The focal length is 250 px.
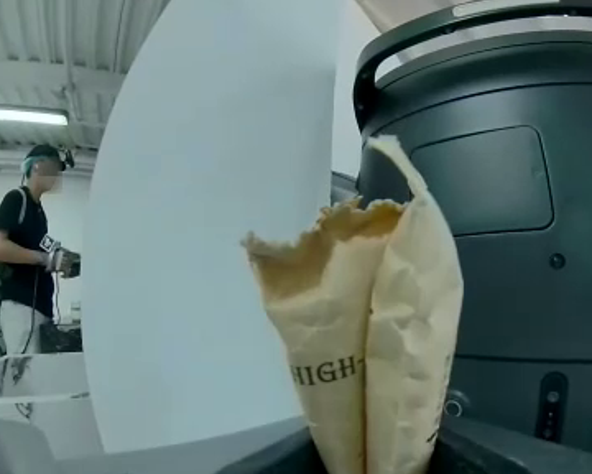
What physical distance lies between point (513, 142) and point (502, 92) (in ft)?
0.248

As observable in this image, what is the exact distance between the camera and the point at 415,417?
0.168 feet

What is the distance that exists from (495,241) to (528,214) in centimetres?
4.4

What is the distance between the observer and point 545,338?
14.0cm

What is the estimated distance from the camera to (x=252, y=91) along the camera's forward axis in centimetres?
28.1

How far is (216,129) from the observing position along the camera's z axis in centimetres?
25.2

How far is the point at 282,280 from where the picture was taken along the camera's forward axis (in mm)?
71

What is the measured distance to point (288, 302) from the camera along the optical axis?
0.068m

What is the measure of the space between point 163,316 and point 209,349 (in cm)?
4.8

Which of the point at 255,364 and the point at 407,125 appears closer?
the point at 255,364

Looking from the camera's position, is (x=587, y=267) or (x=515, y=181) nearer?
(x=587, y=267)

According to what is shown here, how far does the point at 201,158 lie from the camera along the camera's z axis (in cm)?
24.0

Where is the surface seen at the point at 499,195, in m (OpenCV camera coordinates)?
(0.203, -0.054, 0.202)

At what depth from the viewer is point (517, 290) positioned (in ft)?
0.560

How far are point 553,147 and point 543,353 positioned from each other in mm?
219

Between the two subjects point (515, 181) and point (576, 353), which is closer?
point (576, 353)

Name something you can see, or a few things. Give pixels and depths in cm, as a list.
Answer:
- tan paper toothbrush packet [374,357]: 5.9 cm

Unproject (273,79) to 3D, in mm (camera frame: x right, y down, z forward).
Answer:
(-35, -191, 299)
